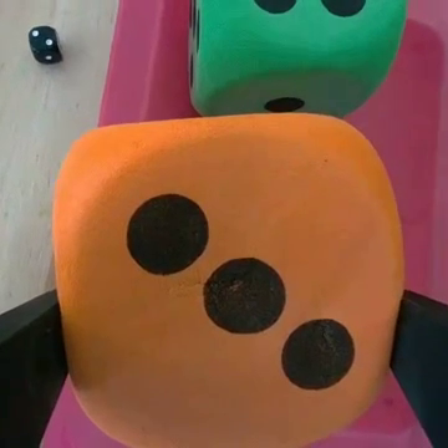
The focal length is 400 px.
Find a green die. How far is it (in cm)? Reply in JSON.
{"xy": [290, 55], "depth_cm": 14.5}
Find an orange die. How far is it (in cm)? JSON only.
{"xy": [229, 237], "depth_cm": 8.4}
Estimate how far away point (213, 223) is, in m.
0.08
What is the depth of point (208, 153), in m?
0.08
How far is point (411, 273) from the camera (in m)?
0.22
